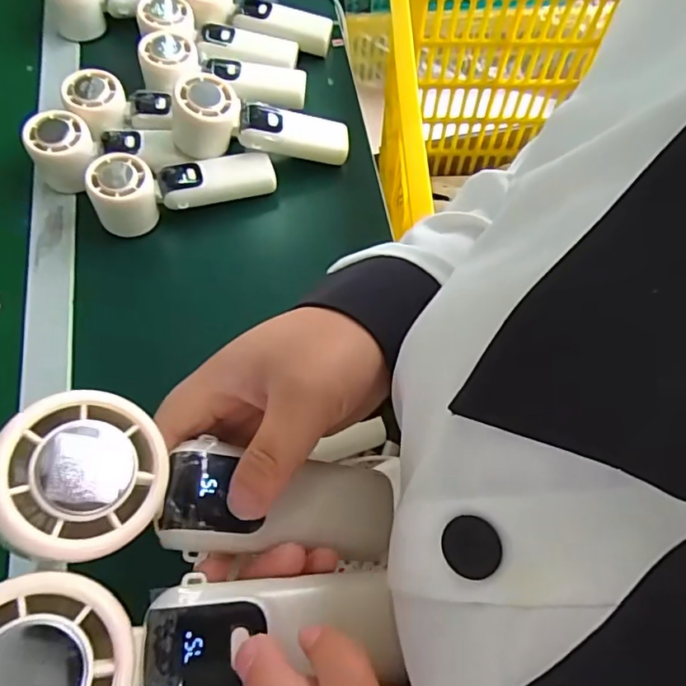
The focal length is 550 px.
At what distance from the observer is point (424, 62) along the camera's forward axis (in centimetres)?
70.7

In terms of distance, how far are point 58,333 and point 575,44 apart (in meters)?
0.694

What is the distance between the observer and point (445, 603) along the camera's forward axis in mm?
174

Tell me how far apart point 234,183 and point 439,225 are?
0.946ft

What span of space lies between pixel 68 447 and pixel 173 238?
386mm

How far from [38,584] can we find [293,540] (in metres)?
0.093

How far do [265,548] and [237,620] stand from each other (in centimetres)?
3.3

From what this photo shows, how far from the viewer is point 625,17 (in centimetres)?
19.0

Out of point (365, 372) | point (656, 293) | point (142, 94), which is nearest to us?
point (656, 293)

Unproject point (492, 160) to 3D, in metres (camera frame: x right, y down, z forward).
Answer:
(0.235, -0.286, 0.862)

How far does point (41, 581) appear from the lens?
16.7cm

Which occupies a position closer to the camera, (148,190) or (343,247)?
(148,190)

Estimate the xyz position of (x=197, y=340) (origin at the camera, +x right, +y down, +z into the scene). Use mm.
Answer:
(-141, -2, 533)

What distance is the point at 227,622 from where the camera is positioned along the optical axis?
0.628 ft

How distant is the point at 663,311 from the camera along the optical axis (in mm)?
133

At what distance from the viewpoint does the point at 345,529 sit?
0.238 m

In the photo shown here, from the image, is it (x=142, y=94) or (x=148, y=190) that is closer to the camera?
(x=148, y=190)

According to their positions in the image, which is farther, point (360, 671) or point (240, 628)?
point (240, 628)

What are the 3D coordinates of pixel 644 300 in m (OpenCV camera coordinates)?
(0.075, -0.011, 0.136)

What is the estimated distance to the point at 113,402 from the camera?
197 millimetres

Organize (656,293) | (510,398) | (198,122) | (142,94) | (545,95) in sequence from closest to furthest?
1. (656,293)
2. (510,398)
3. (198,122)
4. (142,94)
5. (545,95)

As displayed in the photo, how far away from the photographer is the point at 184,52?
1.781 ft

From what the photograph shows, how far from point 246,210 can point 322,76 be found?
0.612 feet
